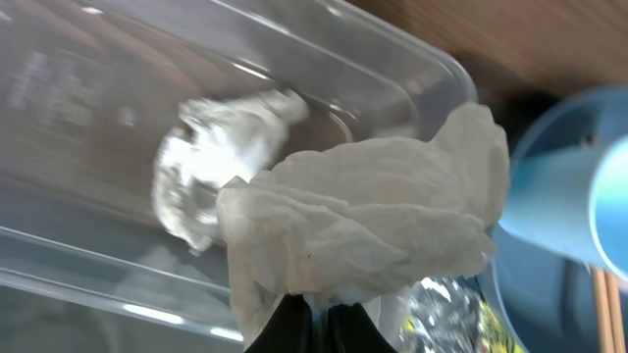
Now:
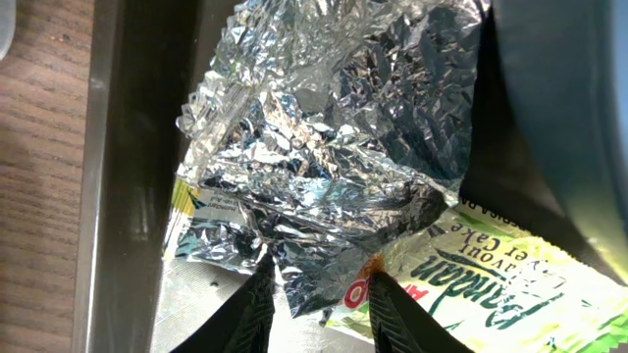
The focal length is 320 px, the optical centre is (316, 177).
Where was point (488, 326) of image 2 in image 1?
out of view
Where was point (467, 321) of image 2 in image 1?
out of view
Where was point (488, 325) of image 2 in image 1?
out of view
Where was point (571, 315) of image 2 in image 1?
out of view
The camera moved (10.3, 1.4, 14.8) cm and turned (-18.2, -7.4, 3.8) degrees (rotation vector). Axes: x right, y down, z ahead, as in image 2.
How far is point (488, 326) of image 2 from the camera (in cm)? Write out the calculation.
Match in image 1: out of view, so can't triangulate
Depth: about 10.0 cm
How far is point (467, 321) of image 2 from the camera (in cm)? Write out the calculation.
Match in image 1: out of view, so can't triangulate
Depth: about 9.9 cm
